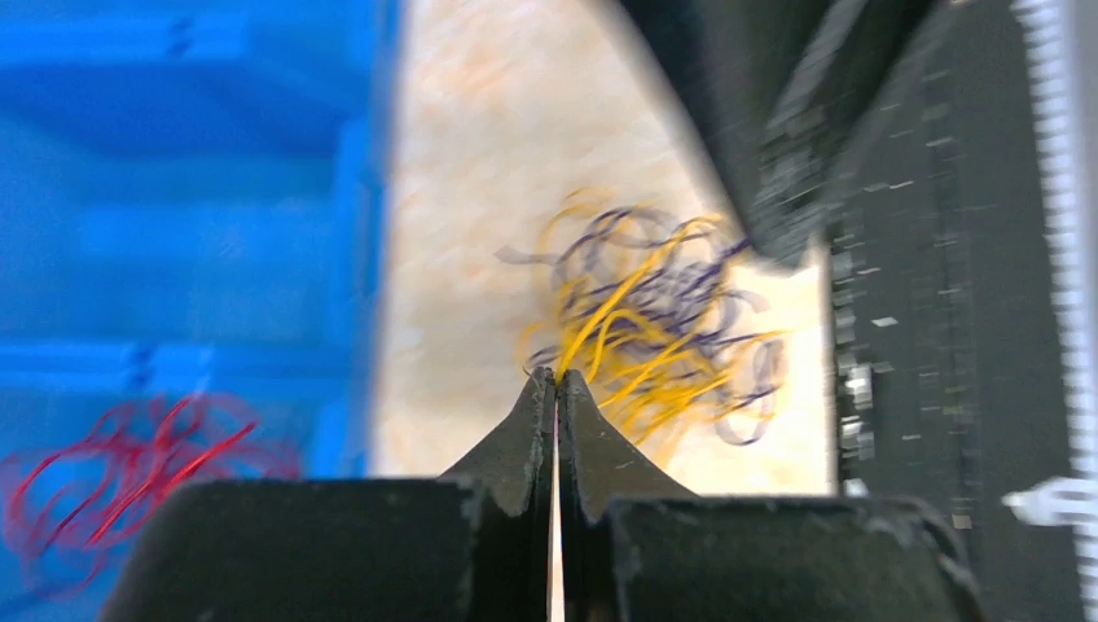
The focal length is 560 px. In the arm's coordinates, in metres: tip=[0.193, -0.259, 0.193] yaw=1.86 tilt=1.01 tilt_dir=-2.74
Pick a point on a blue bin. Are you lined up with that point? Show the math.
Blue bin: pixel (196, 113)
Going straight down, the gripper lands at: (613, 383)
Error right in the image ≈ -0.225 m
Error up in the image ≈ 0.149 m
Image right, in the arm's axes = (cos(yaw), sin(yaw)) = (cos(1.86), sin(1.86)) = (-0.285, 0.958)
Image up, in the arm's axes = (-sin(yaw), cos(yaw)) = (-0.958, -0.285)
Move = error right × image right + error up × image up = -0.225 × (-0.285, 0.958) + 0.149 × (-0.958, -0.285) = (-0.079, -0.258) m
New position = tip + move = (0.193, -0.259) + (-0.079, -0.258) = (0.114, -0.517) m
Distance to move = √((-0.079)² + (-0.258)²) = 0.270 m
Lined up (within 0.02 m)? 0.270 ≥ 0.02, so no
